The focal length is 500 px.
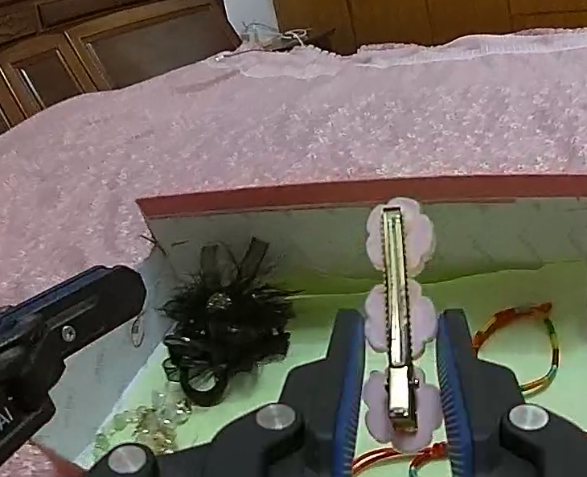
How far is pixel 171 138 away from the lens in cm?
70.0

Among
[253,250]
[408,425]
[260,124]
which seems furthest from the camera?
[260,124]

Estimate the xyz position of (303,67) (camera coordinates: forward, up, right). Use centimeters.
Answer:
(121.6, 43.6, 1.6)

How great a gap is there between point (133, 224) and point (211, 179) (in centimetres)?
10.1

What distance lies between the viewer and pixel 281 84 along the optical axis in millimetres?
967

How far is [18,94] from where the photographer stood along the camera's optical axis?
1.046 meters

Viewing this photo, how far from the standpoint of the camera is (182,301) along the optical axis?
0.921ft

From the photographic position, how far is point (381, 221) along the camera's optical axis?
5.32 inches

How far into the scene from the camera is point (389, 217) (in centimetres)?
13.3

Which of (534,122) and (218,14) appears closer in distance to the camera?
(534,122)

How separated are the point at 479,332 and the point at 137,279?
16.5 cm

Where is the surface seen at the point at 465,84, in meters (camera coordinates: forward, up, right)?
(0.561, 0.191, 0.208)

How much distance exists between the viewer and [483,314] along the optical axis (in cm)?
24.2

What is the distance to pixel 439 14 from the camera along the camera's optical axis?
195.8 centimetres

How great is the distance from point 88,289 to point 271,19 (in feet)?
7.876

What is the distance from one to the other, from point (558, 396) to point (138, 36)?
1.548 metres

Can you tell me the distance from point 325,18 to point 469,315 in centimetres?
224.2

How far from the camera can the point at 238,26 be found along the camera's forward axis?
2066mm

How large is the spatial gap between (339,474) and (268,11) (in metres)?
2.484

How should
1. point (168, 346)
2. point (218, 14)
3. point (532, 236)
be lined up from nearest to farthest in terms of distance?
1. point (532, 236)
2. point (168, 346)
3. point (218, 14)

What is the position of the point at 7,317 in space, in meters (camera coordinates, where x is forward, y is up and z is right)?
(0.148, -0.028, -0.100)

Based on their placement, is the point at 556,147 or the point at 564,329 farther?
the point at 556,147

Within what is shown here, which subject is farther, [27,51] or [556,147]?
[27,51]
